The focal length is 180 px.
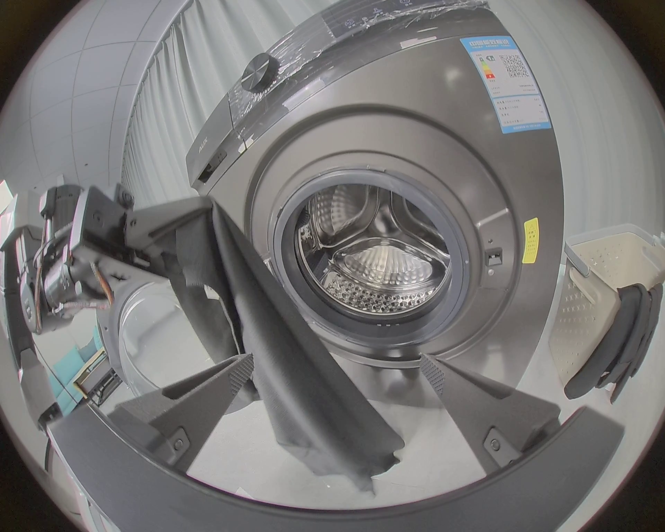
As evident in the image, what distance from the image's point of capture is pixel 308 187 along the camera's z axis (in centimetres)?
23.4

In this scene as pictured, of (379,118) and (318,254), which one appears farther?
(318,254)

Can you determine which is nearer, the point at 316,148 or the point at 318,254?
the point at 316,148

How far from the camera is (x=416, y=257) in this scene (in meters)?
0.522

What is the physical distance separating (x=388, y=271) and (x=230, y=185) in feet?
1.609

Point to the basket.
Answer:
(609, 270)

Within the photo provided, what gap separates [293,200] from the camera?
0.833 feet

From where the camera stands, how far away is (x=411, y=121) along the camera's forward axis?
146 millimetres

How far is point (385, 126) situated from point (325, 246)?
1.629ft

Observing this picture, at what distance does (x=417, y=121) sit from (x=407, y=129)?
0.048 feet

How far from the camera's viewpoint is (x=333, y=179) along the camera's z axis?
0.214 meters

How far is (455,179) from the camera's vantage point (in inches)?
6.31

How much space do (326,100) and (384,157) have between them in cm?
9.5

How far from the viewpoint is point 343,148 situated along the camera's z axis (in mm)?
194

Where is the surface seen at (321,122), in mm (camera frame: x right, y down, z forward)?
(-14, -173, 182)

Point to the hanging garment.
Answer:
(291, 347)

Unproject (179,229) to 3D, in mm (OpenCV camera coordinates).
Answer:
(-111, -26, 103)

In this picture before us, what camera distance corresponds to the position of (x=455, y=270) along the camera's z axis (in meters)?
0.205

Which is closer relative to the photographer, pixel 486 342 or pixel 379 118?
pixel 379 118
